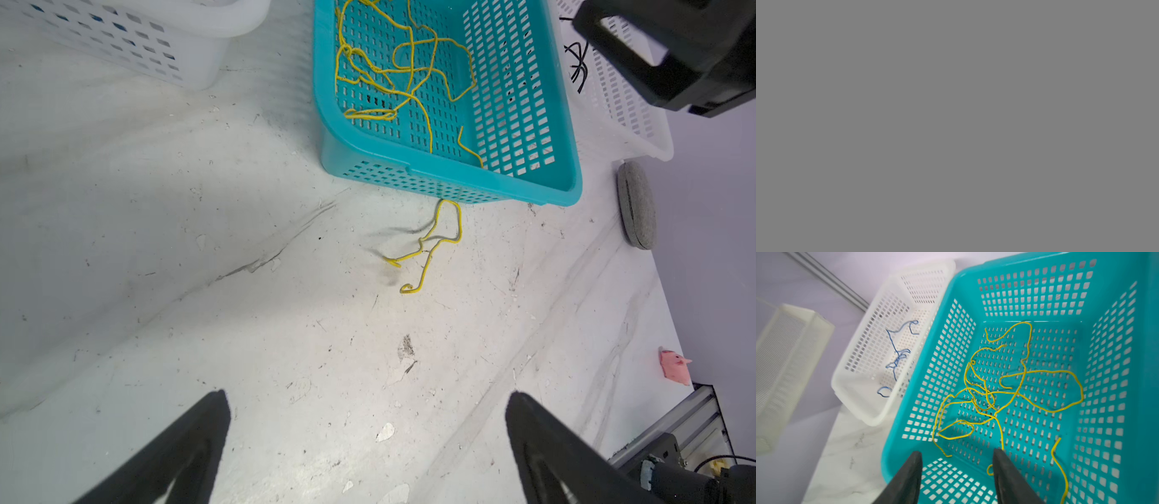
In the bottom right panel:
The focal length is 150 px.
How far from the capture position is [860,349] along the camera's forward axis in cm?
40.7

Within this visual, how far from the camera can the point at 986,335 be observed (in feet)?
1.003

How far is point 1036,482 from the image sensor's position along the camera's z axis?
209 millimetres

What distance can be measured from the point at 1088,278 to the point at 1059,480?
0.257 meters

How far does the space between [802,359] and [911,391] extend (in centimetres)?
32.9

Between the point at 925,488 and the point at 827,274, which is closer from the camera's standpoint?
the point at 925,488

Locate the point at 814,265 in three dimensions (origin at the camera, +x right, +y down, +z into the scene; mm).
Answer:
(-453, -334, 447)

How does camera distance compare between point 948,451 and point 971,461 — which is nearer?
point 971,461

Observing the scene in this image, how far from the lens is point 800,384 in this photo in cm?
35.7

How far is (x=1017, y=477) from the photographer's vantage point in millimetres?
70

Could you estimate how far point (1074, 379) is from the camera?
220 mm

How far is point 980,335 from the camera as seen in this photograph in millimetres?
326

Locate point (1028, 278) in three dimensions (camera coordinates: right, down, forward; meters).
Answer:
(0.112, -0.147, 0.226)

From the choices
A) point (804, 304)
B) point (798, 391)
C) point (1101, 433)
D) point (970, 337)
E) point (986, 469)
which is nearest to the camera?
point (1101, 433)

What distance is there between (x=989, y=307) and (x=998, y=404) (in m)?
0.185

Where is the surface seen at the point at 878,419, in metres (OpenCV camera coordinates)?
(-0.134, 0.066, 0.247)

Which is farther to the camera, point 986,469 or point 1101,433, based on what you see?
point 986,469

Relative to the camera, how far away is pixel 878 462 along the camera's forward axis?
35.5 cm

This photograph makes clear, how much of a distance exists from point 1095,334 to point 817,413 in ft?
2.503

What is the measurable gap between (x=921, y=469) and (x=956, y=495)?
130 mm

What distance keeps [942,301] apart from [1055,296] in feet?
0.616

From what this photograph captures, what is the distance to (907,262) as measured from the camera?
373mm

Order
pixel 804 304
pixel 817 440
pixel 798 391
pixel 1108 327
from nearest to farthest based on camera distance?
pixel 1108 327, pixel 798 391, pixel 804 304, pixel 817 440
